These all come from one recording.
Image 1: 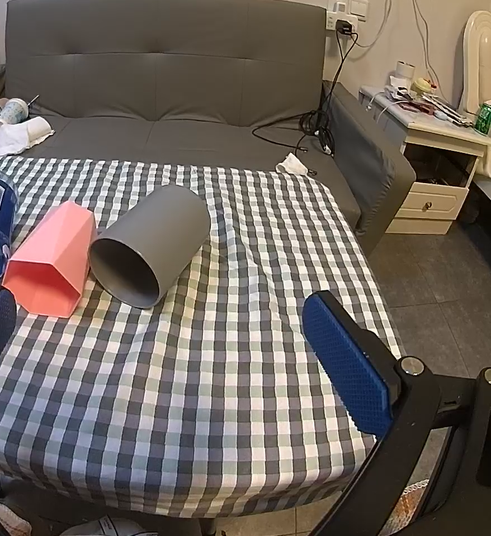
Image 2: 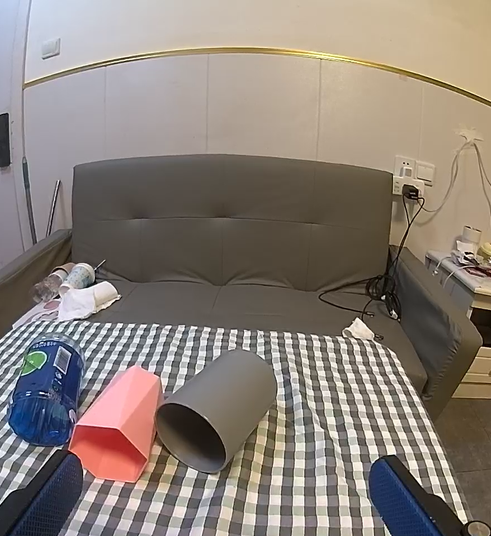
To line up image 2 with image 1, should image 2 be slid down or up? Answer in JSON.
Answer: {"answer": "up"}
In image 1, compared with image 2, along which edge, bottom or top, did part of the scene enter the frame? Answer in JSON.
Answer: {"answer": "bottom"}
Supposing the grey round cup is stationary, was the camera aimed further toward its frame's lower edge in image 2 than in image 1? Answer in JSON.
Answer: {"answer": "no"}
